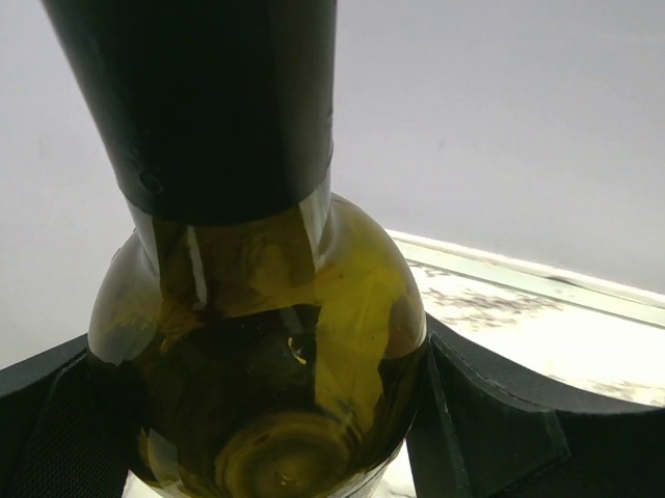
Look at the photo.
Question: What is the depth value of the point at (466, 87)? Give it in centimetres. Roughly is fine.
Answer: 35 cm.

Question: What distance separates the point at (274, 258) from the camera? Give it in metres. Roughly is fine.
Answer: 0.07 m.

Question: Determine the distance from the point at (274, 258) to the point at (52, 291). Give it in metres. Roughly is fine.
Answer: 0.28 m.

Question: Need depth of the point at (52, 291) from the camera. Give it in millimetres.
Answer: 283 mm.

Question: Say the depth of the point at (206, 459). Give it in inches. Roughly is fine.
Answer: 3 in.

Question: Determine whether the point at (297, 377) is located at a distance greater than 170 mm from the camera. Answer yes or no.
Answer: No.

